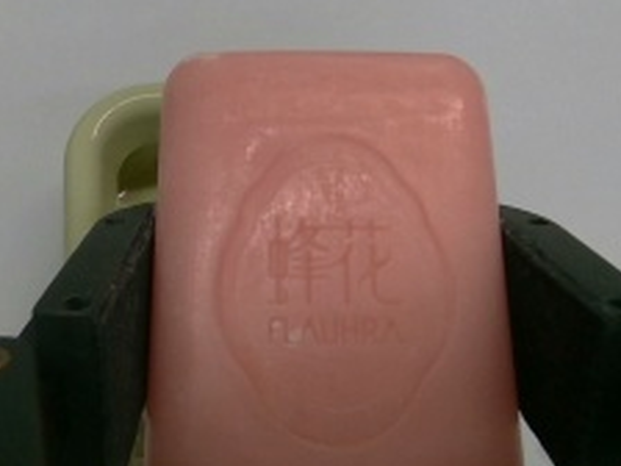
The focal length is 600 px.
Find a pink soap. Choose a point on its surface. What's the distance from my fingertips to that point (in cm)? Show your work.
Where the fingertips would meet: at (306, 253), depth ≈ 11.4 cm
Pink soap: at (334, 436), depth ≈ 7.6 cm
Forward = object depth - fingertip depth = 7.6 - 11.4 = -3.8 cm
Right of the fingertips ≈ 0.0 cm
Down from the fingertips ≈ 2.1 cm
Distance = √(forward² + right² + down²) = √((-3.8)² + 0.0² + 2.1²) = 4.3 cm
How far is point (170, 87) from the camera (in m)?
0.091
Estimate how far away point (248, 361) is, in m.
0.078
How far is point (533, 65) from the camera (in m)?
0.192
